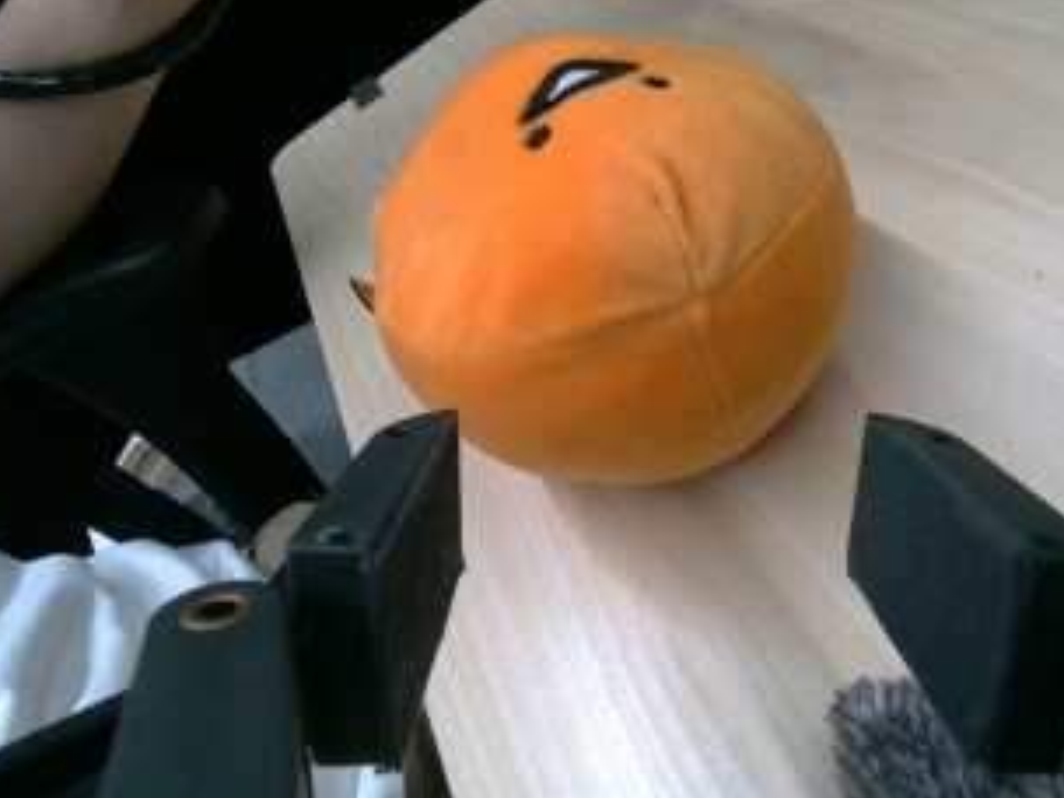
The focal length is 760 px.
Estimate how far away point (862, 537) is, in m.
0.108
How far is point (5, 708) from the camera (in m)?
0.265
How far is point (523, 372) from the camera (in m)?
0.156
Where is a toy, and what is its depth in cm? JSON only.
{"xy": [614, 253], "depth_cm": 14.4}
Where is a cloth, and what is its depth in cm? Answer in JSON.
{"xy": [911, 761], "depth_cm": 13.0}
